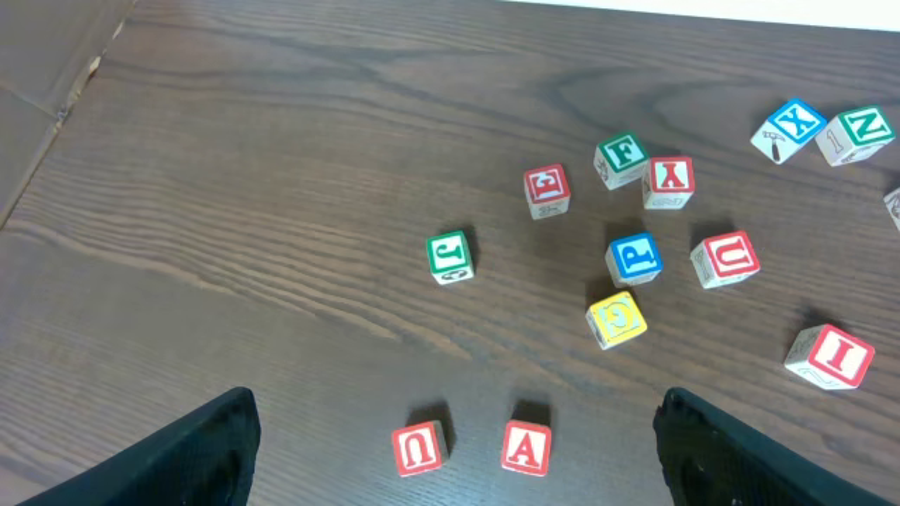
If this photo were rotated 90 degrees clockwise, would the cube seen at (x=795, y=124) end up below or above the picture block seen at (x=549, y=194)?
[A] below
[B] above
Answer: A
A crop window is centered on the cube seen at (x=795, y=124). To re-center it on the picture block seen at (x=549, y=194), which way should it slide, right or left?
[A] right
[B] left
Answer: B
